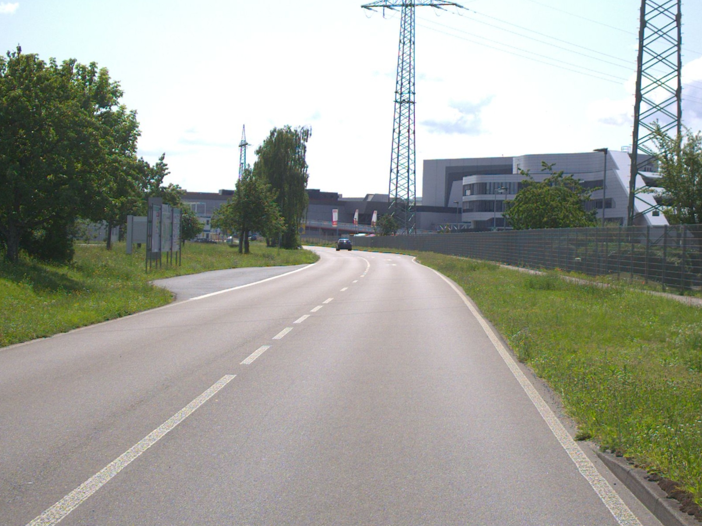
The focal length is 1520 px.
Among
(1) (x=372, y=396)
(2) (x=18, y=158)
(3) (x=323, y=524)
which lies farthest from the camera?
(2) (x=18, y=158)

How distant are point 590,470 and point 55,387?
22.7ft

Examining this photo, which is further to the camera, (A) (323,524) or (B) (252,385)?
(B) (252,385)

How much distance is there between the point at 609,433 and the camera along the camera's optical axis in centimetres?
1154

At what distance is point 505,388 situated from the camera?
1571cm

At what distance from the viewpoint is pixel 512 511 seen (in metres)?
8.61

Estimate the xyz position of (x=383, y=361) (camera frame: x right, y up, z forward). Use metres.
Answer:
(0.41, -1.21, 18.79)

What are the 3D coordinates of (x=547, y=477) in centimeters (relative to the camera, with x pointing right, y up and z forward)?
(128, -138, 986)

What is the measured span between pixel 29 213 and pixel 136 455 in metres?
29.2

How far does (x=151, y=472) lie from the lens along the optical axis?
9.92 m

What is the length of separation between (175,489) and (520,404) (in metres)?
5.70

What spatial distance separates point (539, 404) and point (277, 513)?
6.23 meters

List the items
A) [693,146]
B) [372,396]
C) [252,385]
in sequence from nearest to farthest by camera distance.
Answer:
[372,396] → [252,385] → [693,146]

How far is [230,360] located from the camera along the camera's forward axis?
61.9ft

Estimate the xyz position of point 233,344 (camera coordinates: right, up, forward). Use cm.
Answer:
(-166, -114, 2149)

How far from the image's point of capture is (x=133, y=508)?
28.1ft

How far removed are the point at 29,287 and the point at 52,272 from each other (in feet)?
16.2

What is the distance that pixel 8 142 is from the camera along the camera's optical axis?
3795cm

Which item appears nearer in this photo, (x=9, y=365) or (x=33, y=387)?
(x=33, y=387)

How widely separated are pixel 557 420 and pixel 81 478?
15.8 feet

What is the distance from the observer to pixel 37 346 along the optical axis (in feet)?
68.8

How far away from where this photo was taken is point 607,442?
1106cm

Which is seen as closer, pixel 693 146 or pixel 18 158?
pixel 18 158
